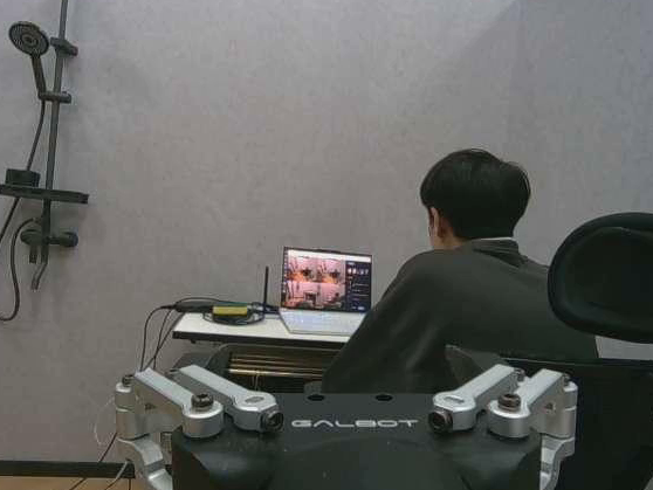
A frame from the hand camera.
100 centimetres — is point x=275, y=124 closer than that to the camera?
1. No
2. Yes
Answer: 1
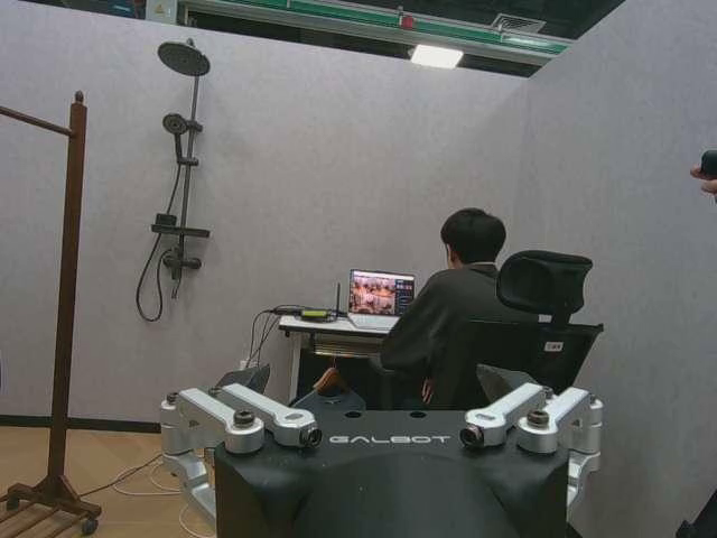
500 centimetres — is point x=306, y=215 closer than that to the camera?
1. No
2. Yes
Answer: 2
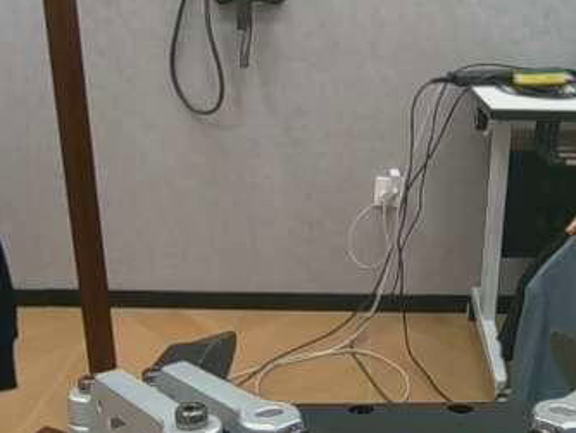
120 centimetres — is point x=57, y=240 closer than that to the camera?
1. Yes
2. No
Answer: 2
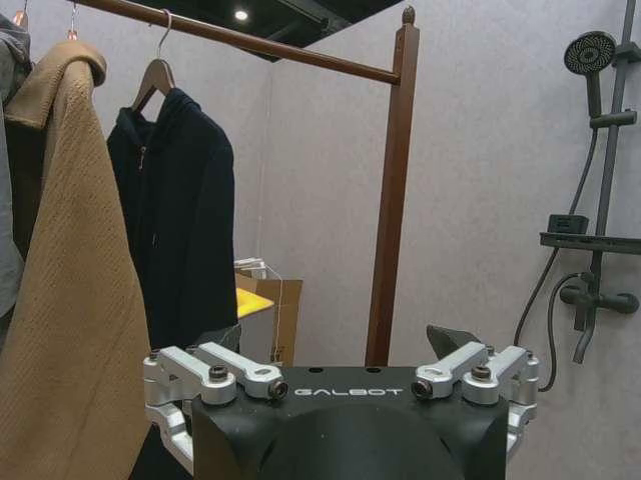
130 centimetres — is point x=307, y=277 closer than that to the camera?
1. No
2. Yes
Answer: 1
